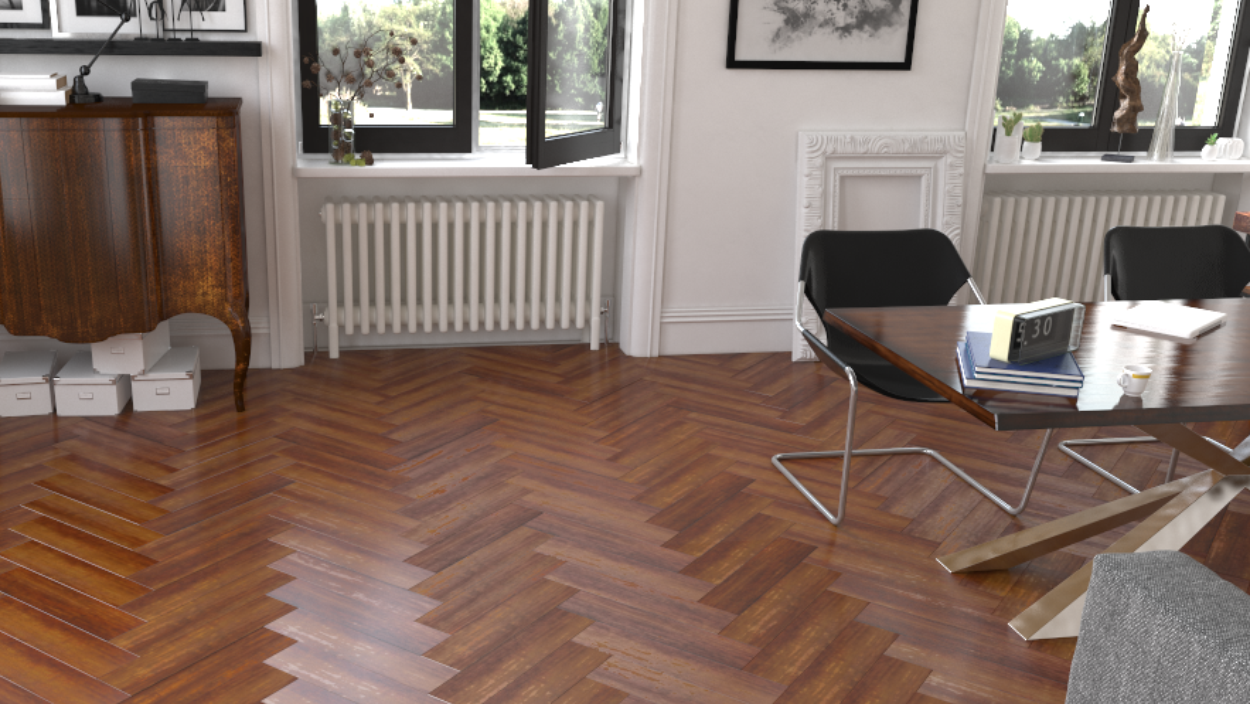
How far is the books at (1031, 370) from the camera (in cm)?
321.4
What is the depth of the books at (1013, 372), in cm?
321.9
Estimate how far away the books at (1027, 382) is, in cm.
323.6
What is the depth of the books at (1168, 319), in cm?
377.7
